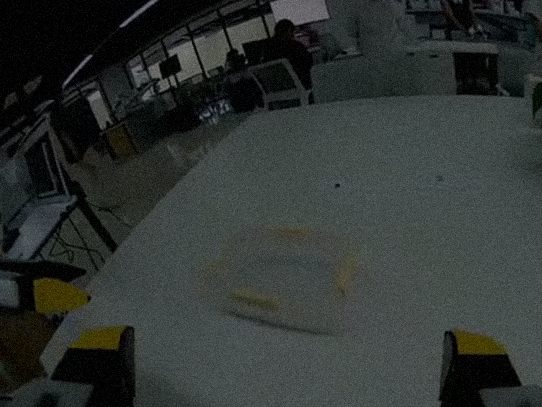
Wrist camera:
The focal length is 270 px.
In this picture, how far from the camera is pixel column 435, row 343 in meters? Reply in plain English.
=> 0.23 m from the camera.
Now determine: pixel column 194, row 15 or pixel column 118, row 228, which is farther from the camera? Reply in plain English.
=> Pixel column 194, row 15.
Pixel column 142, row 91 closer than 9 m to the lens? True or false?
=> true
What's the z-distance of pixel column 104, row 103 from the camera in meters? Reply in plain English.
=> It's roughly 5.36 m from the lens.
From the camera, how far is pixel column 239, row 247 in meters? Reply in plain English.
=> The camera is 0.47 m from pixel column 239, row 247.
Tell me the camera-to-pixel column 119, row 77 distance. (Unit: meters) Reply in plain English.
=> 5.46 m or so.
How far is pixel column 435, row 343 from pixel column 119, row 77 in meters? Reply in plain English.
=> Around 7.38 m, point to point.
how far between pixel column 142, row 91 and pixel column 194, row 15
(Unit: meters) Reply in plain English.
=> Around 2.01 m, point to point.
